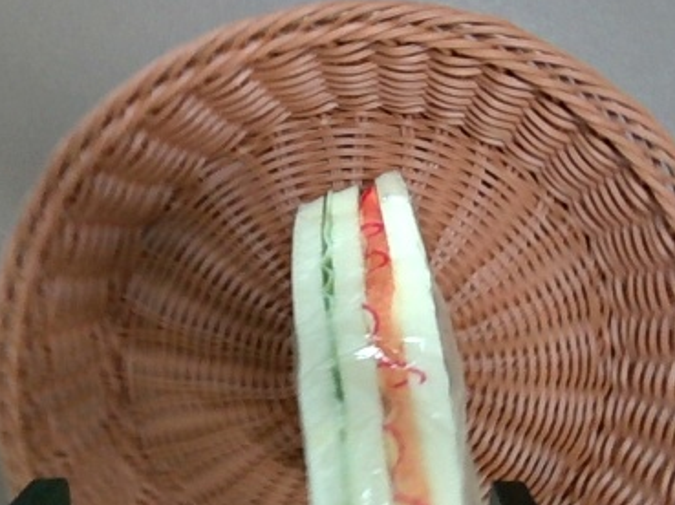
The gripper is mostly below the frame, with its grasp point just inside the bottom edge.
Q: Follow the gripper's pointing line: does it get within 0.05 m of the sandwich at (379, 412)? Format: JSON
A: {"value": true}
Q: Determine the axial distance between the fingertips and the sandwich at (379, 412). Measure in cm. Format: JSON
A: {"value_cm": 5.7}
